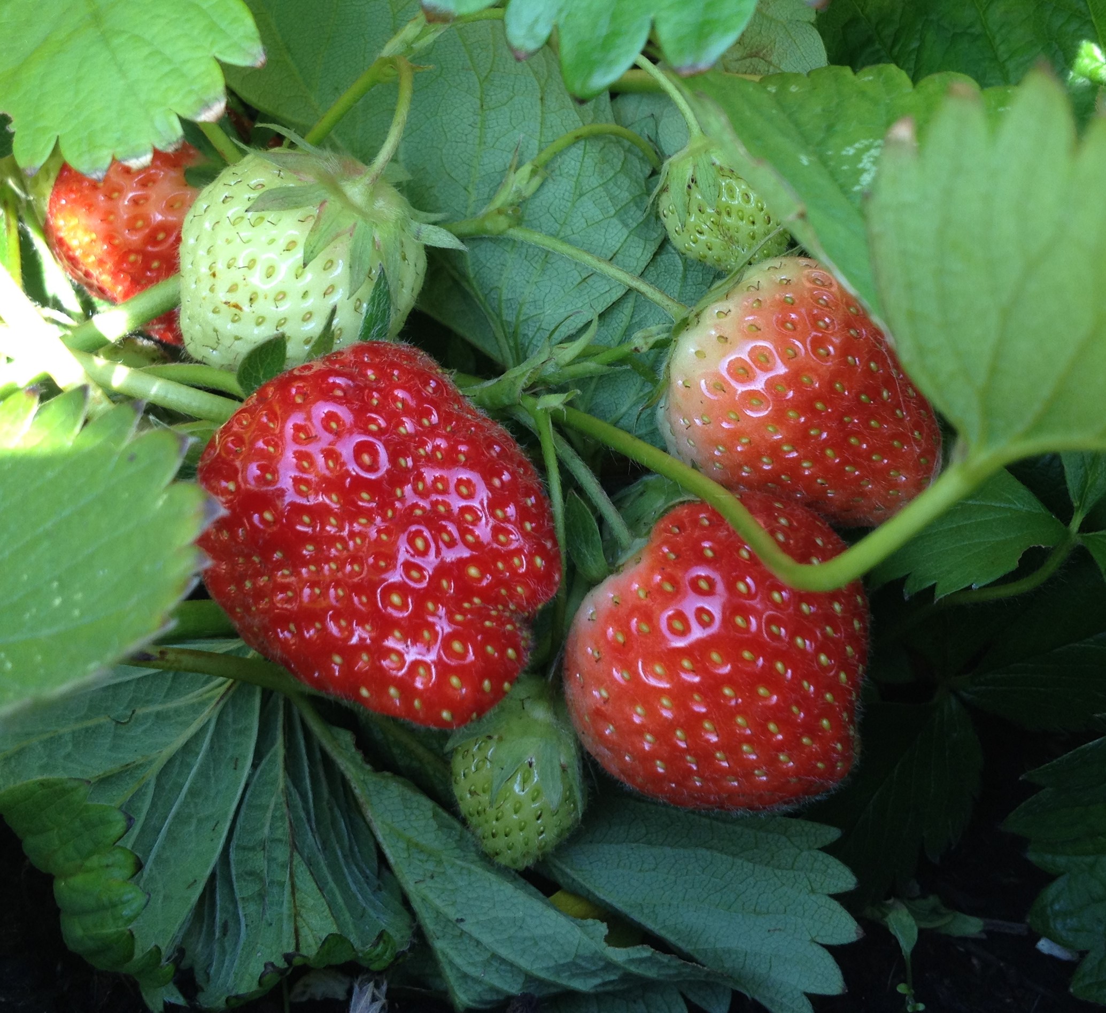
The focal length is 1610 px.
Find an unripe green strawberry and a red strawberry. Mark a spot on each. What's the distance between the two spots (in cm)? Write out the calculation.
Unripe green strawberry: pixel (293, 254), depth ≈ 17.3 cm
Red strawberry: pixel (380, 534), depth ≈ 15.9 cm
Offset across the image ≈ 3.2 cm
Depth offset = 17.3 - 15.9 = 1.4 cm
Total distance = √(offset across the image² + depth offset²) = √(3.2² + 1.4²) = 3.5 cm
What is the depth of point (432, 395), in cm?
16.6
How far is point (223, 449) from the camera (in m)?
0.160
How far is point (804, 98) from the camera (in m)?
0.150
